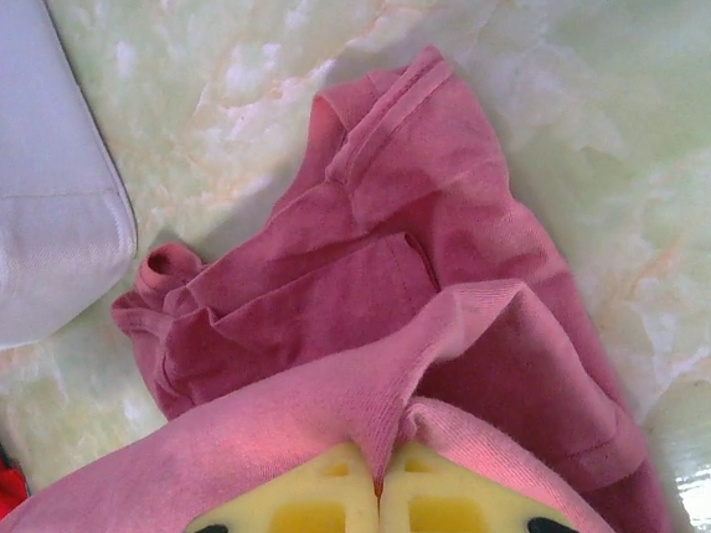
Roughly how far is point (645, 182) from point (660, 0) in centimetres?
6.0

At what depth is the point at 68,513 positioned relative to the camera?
0.582ft

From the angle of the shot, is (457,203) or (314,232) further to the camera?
(314,232)

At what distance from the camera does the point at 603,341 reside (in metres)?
0.184

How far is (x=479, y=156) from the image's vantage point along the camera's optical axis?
181 mm

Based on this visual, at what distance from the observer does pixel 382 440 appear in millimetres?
84

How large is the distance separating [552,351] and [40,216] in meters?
0.281

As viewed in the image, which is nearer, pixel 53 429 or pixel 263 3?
pixel 263 3

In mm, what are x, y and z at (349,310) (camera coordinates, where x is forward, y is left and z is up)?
(233, 3, -21)

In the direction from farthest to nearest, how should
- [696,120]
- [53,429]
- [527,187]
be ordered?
[53,429]
[527,187]
[696,120]

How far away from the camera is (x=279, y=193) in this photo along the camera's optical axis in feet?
0.841

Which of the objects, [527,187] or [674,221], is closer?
[674,221]

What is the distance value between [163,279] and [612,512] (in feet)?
0.852

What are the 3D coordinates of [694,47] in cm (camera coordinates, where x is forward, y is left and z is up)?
(15.6, -11.1, 7.2)

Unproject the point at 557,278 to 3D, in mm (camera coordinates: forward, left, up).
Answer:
(179, -76, -4)

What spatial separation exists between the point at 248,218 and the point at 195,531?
221 millimetres

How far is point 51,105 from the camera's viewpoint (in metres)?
0.305

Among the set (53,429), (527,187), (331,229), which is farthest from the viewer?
(53,429)

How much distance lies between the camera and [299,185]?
0.776ft

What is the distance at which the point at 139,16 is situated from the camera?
0.289m

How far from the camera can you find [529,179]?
0.622 ft

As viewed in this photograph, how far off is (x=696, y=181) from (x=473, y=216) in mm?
76

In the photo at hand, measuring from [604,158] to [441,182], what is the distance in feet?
0.197
